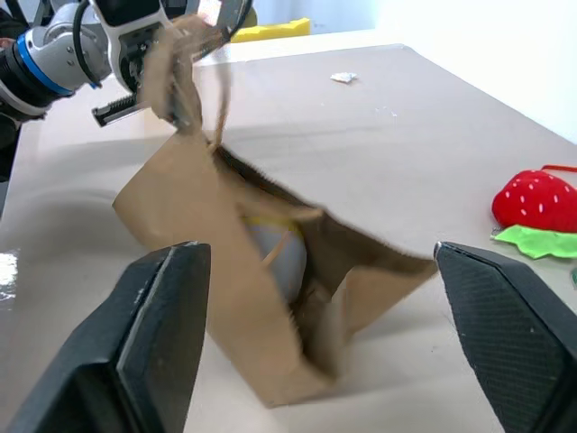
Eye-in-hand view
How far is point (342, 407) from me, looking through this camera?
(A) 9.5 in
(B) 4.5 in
(A) 9.5 in

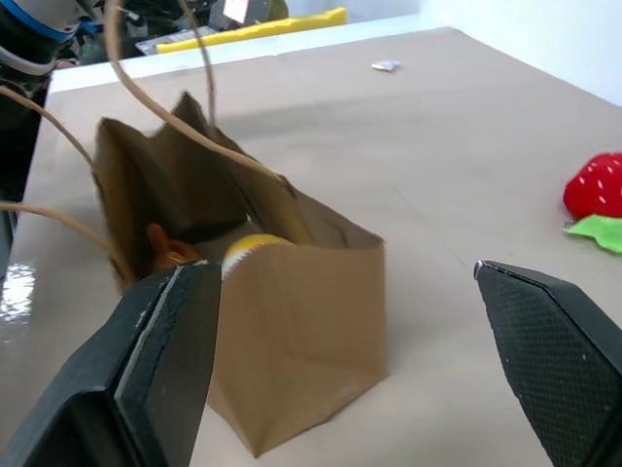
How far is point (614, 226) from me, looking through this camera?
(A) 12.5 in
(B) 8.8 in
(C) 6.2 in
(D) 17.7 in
(A) 12.5 in

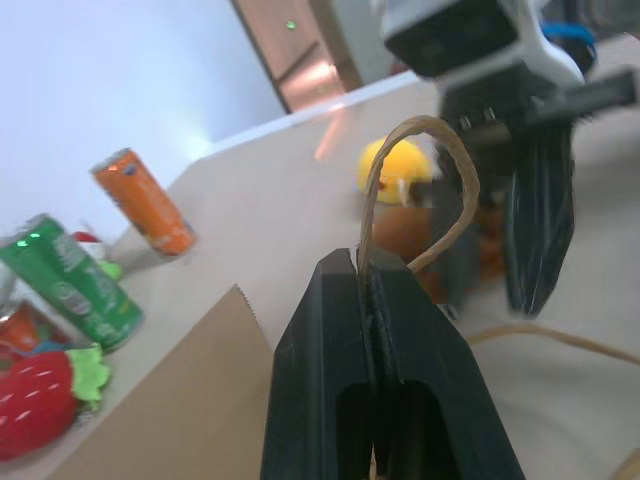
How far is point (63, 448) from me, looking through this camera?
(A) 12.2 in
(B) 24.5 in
(A) 12.2 in

